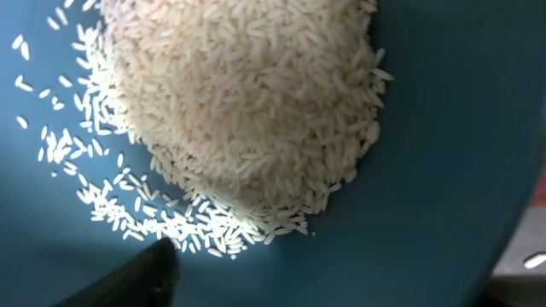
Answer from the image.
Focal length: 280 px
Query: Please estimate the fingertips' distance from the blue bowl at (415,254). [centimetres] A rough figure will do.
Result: 5
